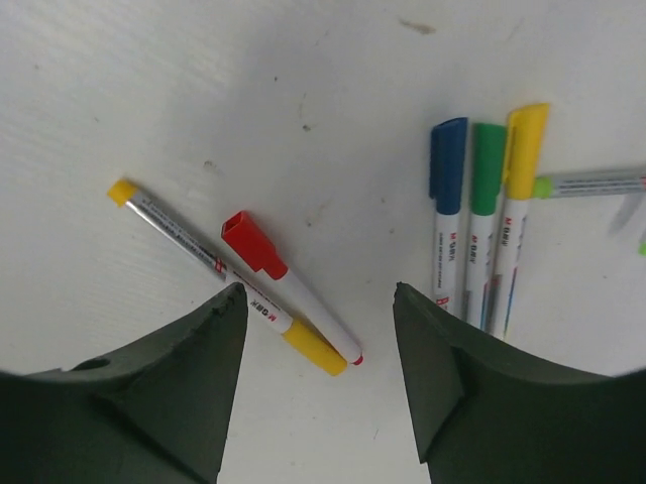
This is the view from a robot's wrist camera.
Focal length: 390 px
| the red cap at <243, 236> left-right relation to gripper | Left |
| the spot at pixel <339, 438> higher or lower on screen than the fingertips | Lower |
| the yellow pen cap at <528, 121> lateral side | Right |
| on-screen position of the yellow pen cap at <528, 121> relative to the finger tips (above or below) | Above |
